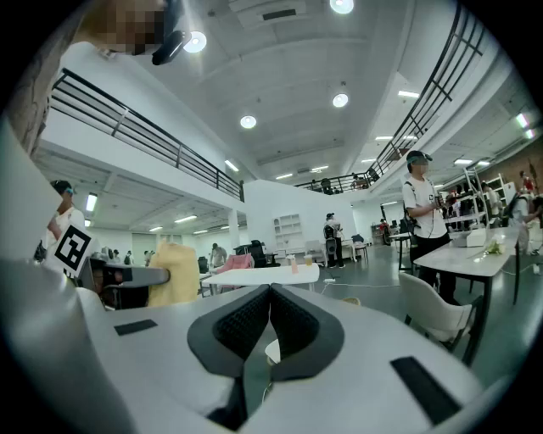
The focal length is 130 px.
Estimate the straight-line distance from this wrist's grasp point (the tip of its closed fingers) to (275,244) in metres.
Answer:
4.249

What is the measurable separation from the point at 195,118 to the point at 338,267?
6.175 metres

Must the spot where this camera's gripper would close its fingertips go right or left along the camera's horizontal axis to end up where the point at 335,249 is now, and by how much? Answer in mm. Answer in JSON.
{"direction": "right", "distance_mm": 1803}

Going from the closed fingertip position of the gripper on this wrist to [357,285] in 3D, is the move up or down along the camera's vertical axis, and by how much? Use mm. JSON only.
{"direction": "down", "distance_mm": 1162}

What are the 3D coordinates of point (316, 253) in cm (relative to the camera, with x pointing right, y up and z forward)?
(144.5, -109.9, 389.5)

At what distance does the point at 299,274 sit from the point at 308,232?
323.9cm

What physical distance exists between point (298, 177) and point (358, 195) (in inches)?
173.41

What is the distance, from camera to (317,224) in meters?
4.153

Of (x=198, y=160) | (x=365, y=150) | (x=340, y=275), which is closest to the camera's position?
(x=340, y=275)

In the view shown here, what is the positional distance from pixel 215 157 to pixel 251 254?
145.15 inches

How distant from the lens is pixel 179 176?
225.0cm

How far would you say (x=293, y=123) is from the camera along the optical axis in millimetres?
4814

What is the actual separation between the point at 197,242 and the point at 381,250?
357.89 inches

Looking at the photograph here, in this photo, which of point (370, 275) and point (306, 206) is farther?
point (306, 206)

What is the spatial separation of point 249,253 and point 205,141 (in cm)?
393.3

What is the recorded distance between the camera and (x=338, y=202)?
4.175m

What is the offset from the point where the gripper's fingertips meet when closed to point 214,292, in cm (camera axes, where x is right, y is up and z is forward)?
(-60.5, -72.4, 107.1)

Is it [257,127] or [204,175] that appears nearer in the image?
[204,175]

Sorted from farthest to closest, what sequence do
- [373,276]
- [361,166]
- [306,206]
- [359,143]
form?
1. [361,166]
2. [359,143]
3. [306,206]
4. [373,276]

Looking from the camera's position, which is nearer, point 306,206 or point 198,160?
point 198,160

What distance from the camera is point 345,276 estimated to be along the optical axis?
8.131 feet

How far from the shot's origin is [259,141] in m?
5.613

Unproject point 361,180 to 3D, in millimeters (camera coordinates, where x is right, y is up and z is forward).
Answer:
(4515, 1953, 5483)

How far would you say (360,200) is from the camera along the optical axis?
5.341 m

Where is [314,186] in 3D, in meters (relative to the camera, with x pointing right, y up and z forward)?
(2.105, 1.634, 6.040)

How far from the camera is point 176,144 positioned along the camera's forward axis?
2408 mm

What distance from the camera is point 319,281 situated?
2508 mm
